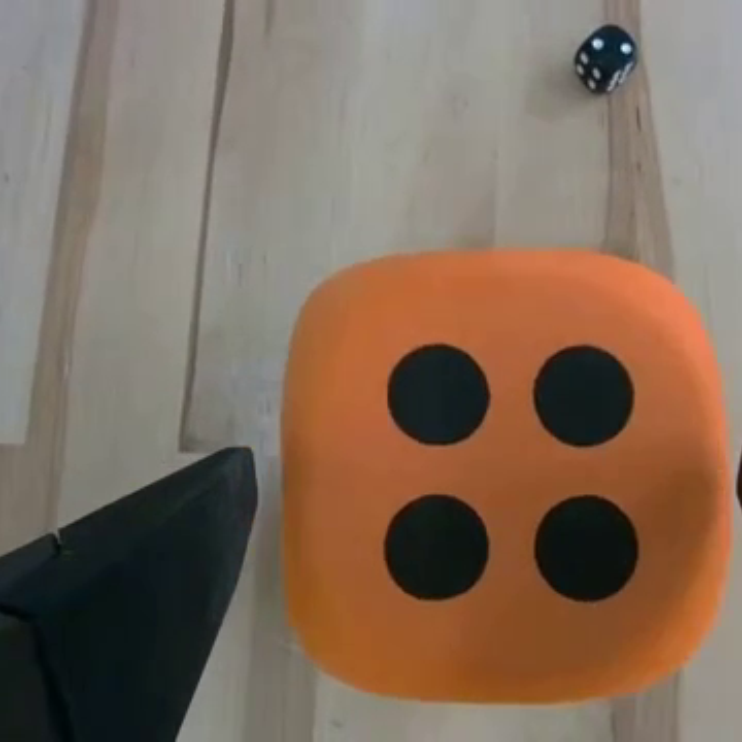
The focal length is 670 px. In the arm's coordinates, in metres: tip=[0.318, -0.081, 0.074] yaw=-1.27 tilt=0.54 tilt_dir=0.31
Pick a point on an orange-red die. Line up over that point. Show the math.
Orange-red die: at (506, 435)
Where the gripper would land: (512, 481)
Offset right in the picture ≈ -0.002 m
Offset up in the picture ≈ 0.008 m
Picture right, in the arm's axes = (cos(yaw), sin(yaw)) = (cos(-1.27), sin(-1.27)) = (0.296, -0.955)
Picture up, in the arm's axes = (-sin(yaw), cos(yaw)) = (0.955, 0.296)
Move = offset right × picture right + offset up × picture up = -0.002 × (0.296, -0.955) + 0.008 × (0.955, 0.296) = (0.007, 0.004) m
Target = tip + move = (0.318, -0.081) + (0.007, 0.004) = (0.325, -0.077) m
Length of the move = √(0.007² + 0.004²) = 0.008 m
Lined up before the move (within 0.02 m)? 0.008 < 0.02, so yes
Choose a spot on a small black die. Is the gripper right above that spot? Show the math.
Small black die: at (606, 52)
Where the gripper would land: (512, 481)
Offset right in the picture ≈ 0.035 m
Offset up in the picture ≈ 0.125 m
Picture right, in the arm's axes = (cos(yaw), sin(yaw)) = (cos(-1.27), sin(-1.27)) = (0.296, -0.955)
Picture up, in the arm's axes = (-sin(yaw), cos(yaw)) = (0.955, 0.296)
Move = offset right × picture right + offset up × picture up = 0.035 × (0.296, -0.955) + 0.125 × (0.955, 0.296) = (0.130, 0.004) m
Target = tip + move = (0.318, -0.081) + (0.130, 0.004) = (0.448, -0.077) m
Length of the move = √(0.130² + 0.004²) = 0.130 m
Lined up (within 0.02 m)? 0.130 ≥ 0.02, so no
